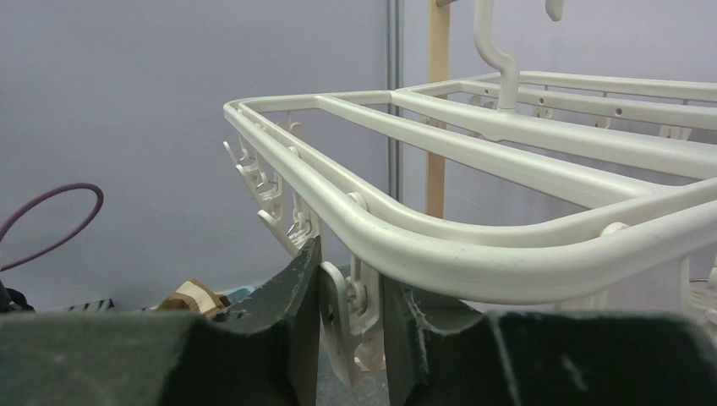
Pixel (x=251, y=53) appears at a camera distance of seventy-six centimetres.
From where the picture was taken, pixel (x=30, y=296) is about seventy-nine centimetres away.
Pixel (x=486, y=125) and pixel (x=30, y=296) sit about one hundred centimetres from each other.
